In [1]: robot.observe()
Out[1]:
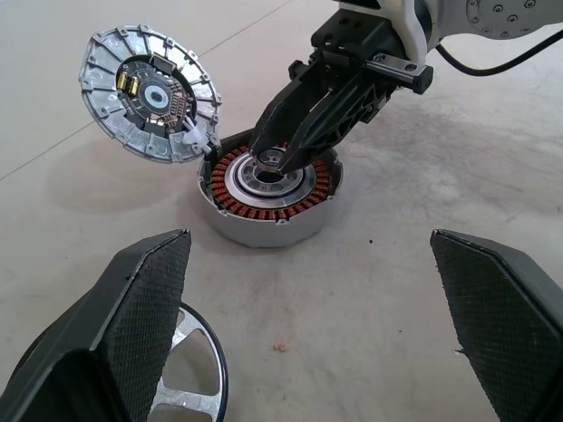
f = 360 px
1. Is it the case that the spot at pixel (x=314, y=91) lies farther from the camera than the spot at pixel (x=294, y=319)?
Yes.
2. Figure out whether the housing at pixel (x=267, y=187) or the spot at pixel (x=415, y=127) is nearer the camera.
housing at pixel (x=267, y=187)
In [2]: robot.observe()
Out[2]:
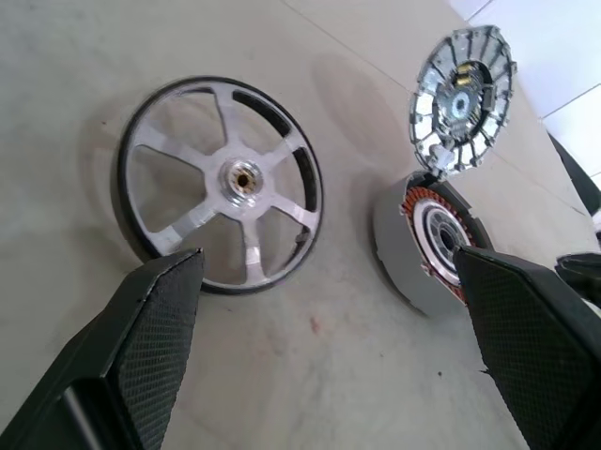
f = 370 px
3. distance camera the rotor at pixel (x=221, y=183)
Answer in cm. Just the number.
13.3
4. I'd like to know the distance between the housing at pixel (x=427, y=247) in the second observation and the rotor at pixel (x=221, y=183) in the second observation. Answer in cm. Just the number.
12.8
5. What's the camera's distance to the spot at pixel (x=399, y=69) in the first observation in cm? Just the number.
18.8
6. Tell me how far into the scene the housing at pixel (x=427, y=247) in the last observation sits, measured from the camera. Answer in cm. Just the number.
20.9
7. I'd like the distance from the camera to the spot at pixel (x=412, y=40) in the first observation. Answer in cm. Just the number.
20.3
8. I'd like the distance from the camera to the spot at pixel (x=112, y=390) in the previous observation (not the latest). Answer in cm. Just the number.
6.1
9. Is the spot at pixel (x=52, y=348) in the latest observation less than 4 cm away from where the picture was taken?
No.
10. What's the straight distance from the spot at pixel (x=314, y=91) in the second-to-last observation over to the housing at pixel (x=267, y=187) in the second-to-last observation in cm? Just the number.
6.9
